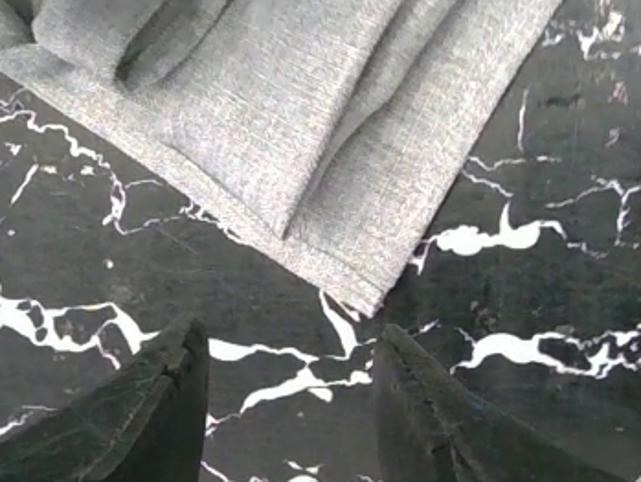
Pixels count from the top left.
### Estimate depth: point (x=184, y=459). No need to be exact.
about 0.12 m

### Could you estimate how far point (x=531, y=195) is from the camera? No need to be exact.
about 0.23 m

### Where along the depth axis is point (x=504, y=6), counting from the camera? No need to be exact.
about 0.22 m

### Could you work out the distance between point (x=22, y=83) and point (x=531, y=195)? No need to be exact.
about 0.17 m

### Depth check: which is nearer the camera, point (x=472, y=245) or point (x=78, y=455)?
point (x=78, y=455)

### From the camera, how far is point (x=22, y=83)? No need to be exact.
about 0.26 m

